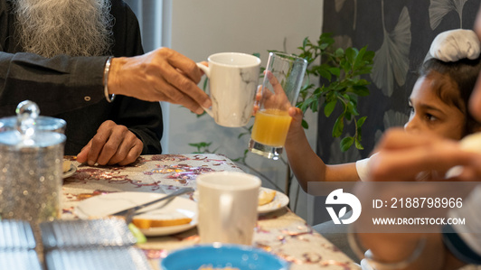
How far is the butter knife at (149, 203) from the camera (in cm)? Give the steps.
Edges: (115, 215), (192, 188)
Real span across the view: about 14.6 cm
Span in pixels = sqrt((192 - 115)^2 + (215 - 188)^2) = 82 px
Focal length: about 660 px
Distance from the camera = focal length * real span / span in pixels = 660 * 14.6 / 82 = 117.5 cm
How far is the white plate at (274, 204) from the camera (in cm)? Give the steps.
Edges: (259, 214), (282, 192)
Real span across the view: about 5.9 cm
Span in pixels = sqrt((282 - 259)^2 + (214 - 192)^2) = 32 px
Distance from the camera = focal length * real span / span in pixels = 660 * 5.9 / 32 = 121.7 cm
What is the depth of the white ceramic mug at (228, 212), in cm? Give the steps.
Edges: (228, 171), (228, 243)
Real span across the view: about 10.6 cm
Span in pixels = 243 - 171 = 72 px
Distance from the camera = focal length * real span / span in pixels = 660 * 10.6 / 72 = 97.2 cm
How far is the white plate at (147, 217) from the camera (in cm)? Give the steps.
Edges: (74, 210), (196, 216)
Real span across the view: about 21.8 cm
Span in pixels = sqrt((196 - 74)^2 + (216 - 210)^2) = 122 px
Distance from the camera = focal length * real span / span in pixels = 660 * 21.8 / 122 = 117.9 cm
